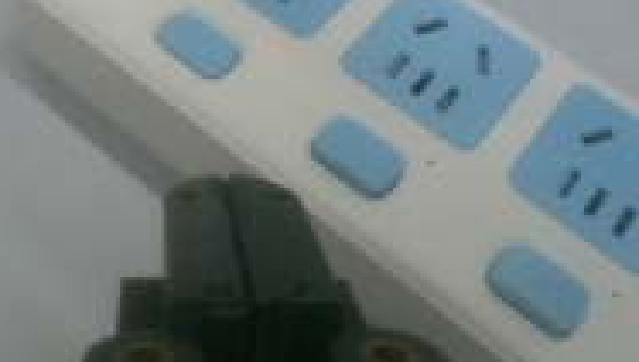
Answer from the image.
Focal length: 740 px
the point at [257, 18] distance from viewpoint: 166 millimetres.
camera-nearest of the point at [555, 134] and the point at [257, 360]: The point at [257, 360].
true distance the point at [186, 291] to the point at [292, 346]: 13 millimetres.
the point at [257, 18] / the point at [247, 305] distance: 98 millimetres.
